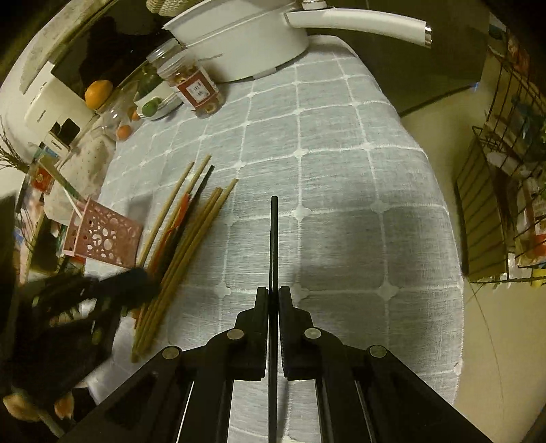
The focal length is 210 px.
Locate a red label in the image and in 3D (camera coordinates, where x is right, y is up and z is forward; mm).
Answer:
(194, 85), at (-117, 225, 230)

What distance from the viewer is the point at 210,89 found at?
0.25 m

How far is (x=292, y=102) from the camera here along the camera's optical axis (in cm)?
23.7

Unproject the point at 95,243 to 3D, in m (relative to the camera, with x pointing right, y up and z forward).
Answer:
(-0.217, -0.005, 0.186)

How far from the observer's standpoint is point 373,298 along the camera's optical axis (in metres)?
0.14

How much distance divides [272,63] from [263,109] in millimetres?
111

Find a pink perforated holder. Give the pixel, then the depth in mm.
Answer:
[102, 235], 197 mm

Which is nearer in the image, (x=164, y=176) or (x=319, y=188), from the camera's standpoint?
(x=319, y=188)

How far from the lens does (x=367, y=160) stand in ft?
0.59

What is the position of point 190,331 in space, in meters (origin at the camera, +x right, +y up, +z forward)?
(-0.087, -0.095, 0.190)

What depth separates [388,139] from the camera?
0.583ft

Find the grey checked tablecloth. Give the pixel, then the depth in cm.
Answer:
(341, 177), 18.5 cm

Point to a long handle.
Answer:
(364,21)

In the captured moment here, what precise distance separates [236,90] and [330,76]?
157 millimetres

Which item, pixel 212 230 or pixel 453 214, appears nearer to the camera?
pixel 212 230

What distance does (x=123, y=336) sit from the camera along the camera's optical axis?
8.72 inches

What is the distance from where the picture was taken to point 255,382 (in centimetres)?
15.3

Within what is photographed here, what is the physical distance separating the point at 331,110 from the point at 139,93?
410mm

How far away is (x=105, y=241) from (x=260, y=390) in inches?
9.64

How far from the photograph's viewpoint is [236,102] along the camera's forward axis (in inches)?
10.88

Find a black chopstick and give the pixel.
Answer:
(274, 245)

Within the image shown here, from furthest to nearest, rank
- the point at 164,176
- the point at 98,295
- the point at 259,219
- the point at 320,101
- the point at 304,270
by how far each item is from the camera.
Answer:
the point at 164,176, the point at 320,101, the point at 259,219, the point at 304,270, the point at 98,295
